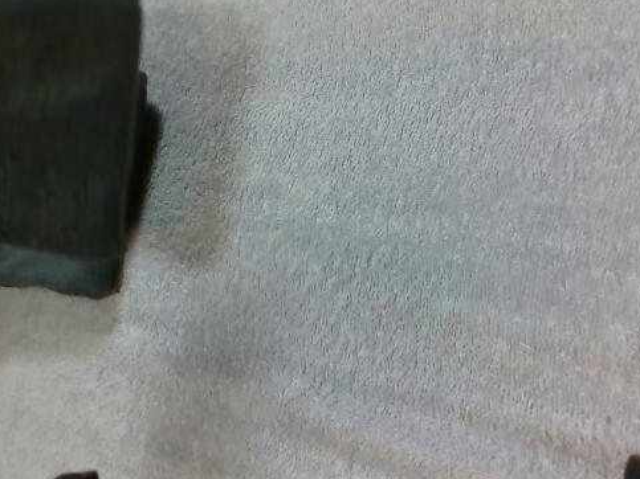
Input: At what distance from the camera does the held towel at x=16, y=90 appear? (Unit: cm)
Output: Approximately 41.5 cm
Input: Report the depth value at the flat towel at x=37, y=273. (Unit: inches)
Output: Approximately 22.1 in
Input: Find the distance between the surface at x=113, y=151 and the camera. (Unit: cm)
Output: Approximately 44.2 cm
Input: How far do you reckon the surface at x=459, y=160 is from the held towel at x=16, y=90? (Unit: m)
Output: Approximately 0.228 m
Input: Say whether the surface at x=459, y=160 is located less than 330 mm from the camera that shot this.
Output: No
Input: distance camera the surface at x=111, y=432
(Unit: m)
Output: Approximately 0.499 m
